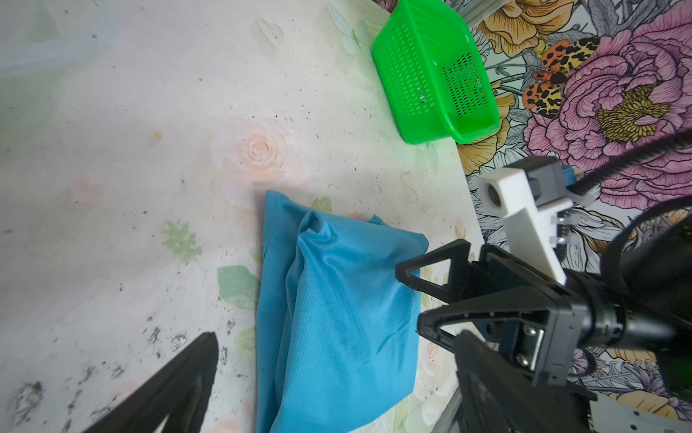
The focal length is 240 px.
Tell me the distance from the camera to pixel (240, 315). Use cm.
Answer:
21
What's the distance from my viewpoint to pixel (87, 265)? Use cm.
Answer:
16
How far into the scene is pixel (154, 191), counting from the camera? Use cm.
Answer:
19
